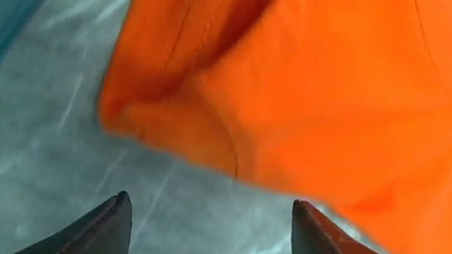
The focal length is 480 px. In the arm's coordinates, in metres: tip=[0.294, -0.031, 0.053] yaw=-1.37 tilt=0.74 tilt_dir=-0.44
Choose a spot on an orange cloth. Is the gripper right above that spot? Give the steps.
Orange cloth: at (379, 38)
Going straight down, the gripper lands at: (159, 166)
Offset right in the picture ≈ 0.088 m
Offset up in the picture ≈ 0.048 m
Picture right, in the arm's axes = (cos(yaw), sin(yaw)) = (cos(-1.37), sin(-1.37)) = (0.199, -0.980)
Picture up, in the arm's axes = (-sin(yaw), cos(yaw)) = (0.980, 0.199)
Move = offset right * picture right + offset up * picture up = 0.088 * (0.199, -0.980) + 0.048 * (0.980, 0.199) = (0.065, -0.077) m
New position = tip + move = (0.294, -0.031) + (0.065, -0.077) = (0.359, -0.108) m
Length of the move = sqrt(0.065^2 + (-0.077)^2) = 0.101 m
Lined up (within 0.02 m)? 0.101 >= 0.02, so no
